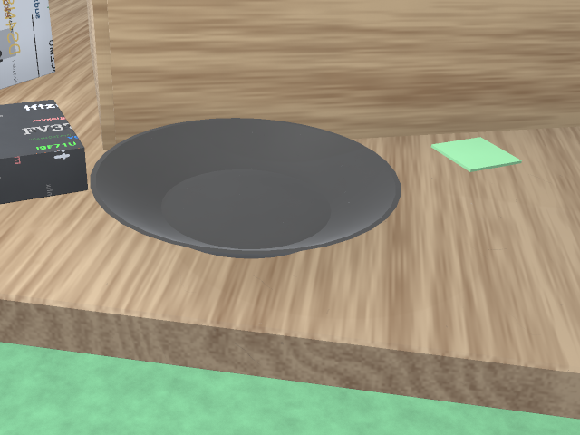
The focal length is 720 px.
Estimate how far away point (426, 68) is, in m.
0.53
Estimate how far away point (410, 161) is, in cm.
50.7
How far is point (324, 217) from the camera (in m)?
0.42
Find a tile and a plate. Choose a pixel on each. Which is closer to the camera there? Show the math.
Tile: pixel (476, 154), depth ≈ 52.0 cm
Plate: pixel (245, 187), depth ≈ 44.8 cm
Compare the depths: 44.8 < 52.0
Closer: plate
